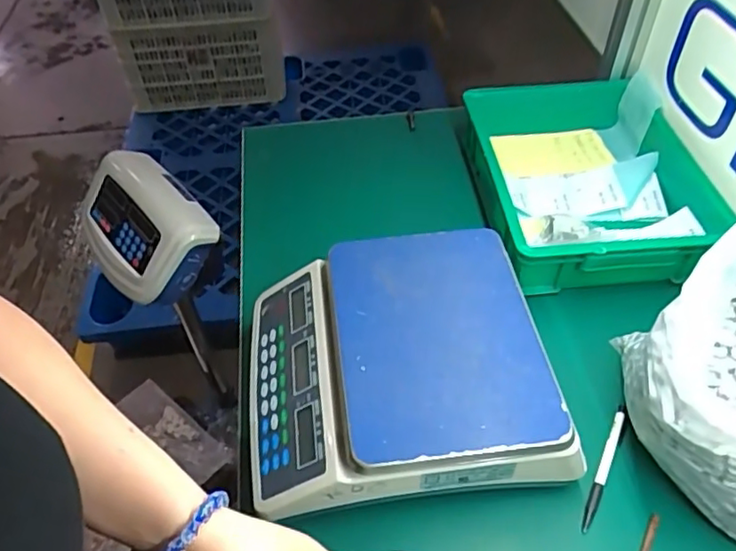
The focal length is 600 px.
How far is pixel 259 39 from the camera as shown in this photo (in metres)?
1.964

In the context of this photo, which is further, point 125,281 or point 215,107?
point 215,107

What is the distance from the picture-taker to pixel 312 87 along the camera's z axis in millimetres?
2338

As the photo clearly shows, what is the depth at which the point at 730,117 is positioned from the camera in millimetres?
731

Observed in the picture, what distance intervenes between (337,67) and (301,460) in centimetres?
212.8

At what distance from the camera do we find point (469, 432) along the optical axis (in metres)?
0.490

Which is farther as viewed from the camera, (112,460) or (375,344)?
(375,344)

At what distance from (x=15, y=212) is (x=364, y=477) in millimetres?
1887

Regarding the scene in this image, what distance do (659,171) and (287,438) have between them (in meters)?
0.645

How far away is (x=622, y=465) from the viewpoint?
1.888ft

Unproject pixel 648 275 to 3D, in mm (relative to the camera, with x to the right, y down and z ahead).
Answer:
(336, -1, 723)

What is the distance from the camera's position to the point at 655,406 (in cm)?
48.6

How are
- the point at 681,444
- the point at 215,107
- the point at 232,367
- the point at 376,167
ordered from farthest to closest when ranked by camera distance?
the point at 215,107, the point at 232,367, the point at 376,167, the point at 681,444

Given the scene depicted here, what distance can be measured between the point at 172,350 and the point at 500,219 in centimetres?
103.4

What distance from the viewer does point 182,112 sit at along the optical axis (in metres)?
2.003

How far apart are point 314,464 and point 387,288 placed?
0.181m

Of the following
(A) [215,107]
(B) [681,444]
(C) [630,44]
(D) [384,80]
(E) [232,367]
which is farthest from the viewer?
(D) [384,80]

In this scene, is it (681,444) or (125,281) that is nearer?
(681,444)

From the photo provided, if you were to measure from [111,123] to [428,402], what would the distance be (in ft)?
6.587

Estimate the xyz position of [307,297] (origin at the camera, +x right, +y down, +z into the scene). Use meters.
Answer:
(-0.064, 0.023, 0.629)

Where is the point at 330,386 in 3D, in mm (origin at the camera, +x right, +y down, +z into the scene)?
(-33, 98, 534)

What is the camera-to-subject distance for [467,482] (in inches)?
20.30

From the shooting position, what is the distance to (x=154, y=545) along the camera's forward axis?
0.360 metres
